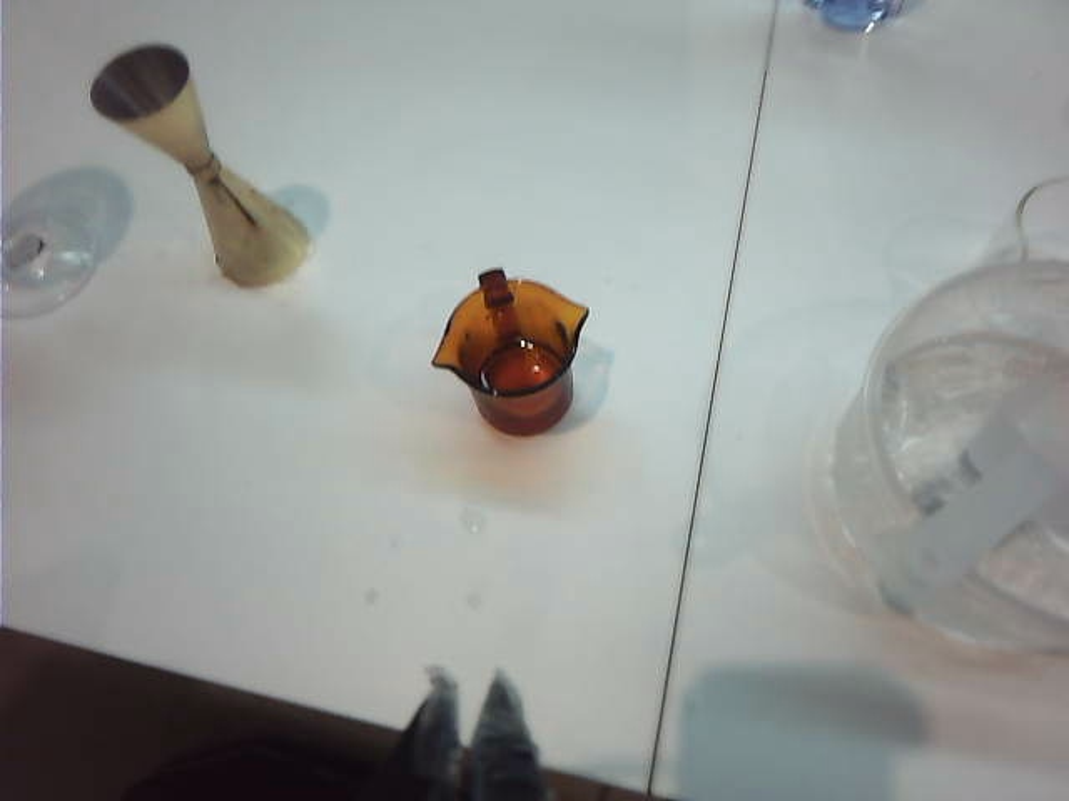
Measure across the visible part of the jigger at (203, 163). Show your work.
True size ~ 12.9 cm
Edges: (119, 55), (288, 274)
Size in the image = sqrt((288 - 119)**2 + (274 - 55)**2) = 277 px
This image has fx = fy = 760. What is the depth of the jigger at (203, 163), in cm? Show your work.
Distance from the camera = focal length * true size / size in the image = 760 * 12.9 / 277 = 35.4 cm
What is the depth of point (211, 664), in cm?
34.1
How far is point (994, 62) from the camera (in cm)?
45.2
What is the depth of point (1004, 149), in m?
0.426
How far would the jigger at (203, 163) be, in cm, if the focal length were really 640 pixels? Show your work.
Distance from the camera = focal length * true size / size in the image = 640 * 12.9 / 277 = 29.8 cm
